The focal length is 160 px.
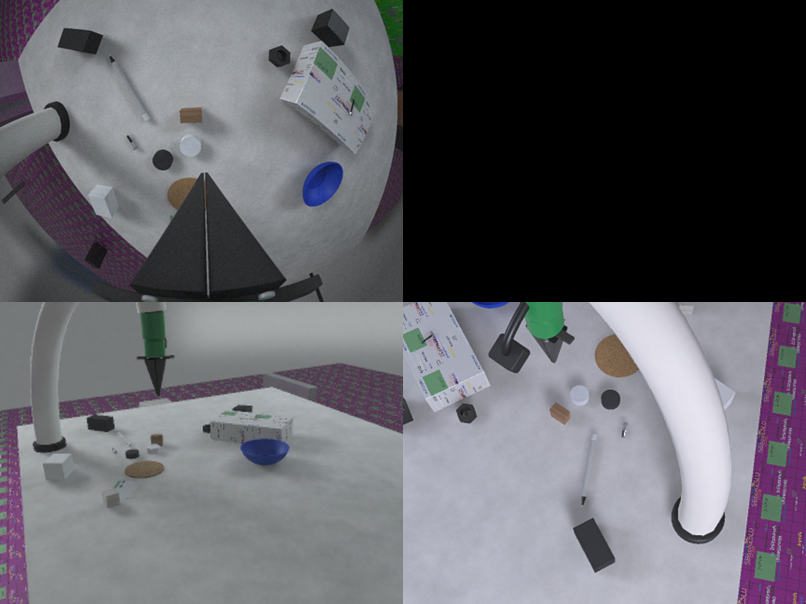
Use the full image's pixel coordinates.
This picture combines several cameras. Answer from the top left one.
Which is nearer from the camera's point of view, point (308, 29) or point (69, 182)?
point (308, 29)

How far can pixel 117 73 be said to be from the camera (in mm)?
217

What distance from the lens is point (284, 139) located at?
0.892ft

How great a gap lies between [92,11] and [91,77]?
142mm

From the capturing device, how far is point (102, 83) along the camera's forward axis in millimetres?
231

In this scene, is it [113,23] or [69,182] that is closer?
[113,23]

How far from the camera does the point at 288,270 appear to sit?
529 millimetres

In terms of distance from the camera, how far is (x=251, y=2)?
17.4 centimetres

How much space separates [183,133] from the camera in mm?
269

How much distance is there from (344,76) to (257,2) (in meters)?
0.188

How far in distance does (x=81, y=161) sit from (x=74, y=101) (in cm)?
13.8

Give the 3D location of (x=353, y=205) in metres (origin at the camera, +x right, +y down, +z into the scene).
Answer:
(0.545, 0.195, 0.364)

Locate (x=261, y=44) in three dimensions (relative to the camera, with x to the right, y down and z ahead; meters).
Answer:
(0.097, -0.171, 0.207)

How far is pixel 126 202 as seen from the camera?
0.337m

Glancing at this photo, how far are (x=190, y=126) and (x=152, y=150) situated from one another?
82 millimetres

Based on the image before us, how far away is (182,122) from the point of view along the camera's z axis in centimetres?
23.3

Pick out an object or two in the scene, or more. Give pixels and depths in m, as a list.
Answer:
- block (191, 115): 0.229 m
- nut (283, 53): 0.203 m
- pen (129, 89): 0.229 m
- box (329, 96): 0.184 m
- cap (190, 145): 0.262 m
- bolt (131, 143): 0.269 m

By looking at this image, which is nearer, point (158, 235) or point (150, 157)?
point (150, 157)
